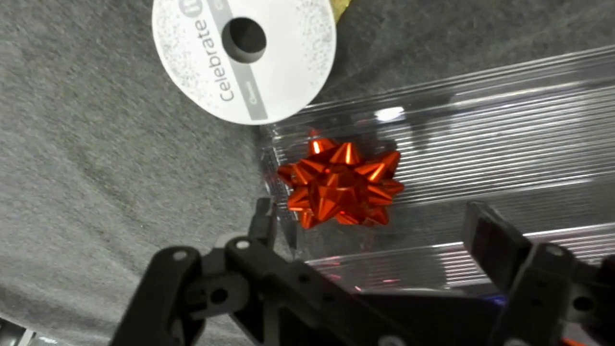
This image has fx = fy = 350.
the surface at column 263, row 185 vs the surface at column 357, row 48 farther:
The surface at column 263, row 185
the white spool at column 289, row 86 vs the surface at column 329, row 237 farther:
The surface at column 329, row 237
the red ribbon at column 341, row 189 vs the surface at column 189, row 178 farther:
The surface at column 189, row 178
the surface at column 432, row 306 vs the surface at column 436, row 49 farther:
The surface at column 436, row 49
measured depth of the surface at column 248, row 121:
18.0 cm
